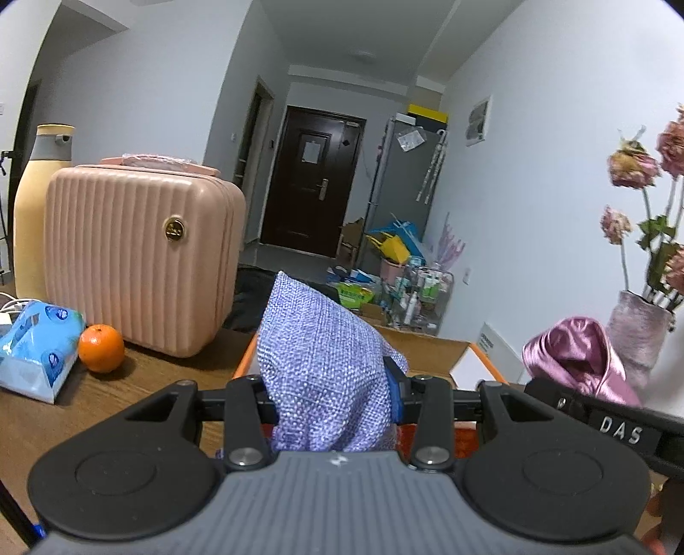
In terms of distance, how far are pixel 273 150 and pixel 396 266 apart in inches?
112.25

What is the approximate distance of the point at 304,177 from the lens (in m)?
4.435

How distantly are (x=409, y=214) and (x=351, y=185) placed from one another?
186.3 centimetres

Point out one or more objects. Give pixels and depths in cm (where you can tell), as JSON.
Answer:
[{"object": "ribbed pink case", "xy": [137, 256], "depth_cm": 32.7}, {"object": "tall yellow bottle", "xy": [36, 201]}, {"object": "satin cloth", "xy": [577, 359], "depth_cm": 15.0}, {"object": "blue tissue pack", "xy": [36, 346]}, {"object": "lilac woven fabric pouch", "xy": [319, 363], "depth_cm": 10.9}]

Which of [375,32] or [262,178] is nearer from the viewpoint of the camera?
[375,32]

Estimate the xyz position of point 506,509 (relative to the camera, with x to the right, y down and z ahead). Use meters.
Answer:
(0.029, 0.039, 0.039)

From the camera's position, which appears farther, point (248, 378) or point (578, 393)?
point (578, 393)

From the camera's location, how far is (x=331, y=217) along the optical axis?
4.610 m

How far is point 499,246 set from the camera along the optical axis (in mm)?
1423

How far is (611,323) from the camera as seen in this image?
415mm

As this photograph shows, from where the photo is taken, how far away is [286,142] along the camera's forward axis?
4.283m

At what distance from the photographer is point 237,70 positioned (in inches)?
88.50

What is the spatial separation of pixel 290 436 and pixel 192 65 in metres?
2.983

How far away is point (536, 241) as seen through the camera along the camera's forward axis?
1.106 m

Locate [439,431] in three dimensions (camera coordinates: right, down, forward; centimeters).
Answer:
(2.4, 3.6, 7.0)

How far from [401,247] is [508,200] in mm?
1183

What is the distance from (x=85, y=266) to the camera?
1.075ft

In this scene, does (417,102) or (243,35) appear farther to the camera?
(417,102)
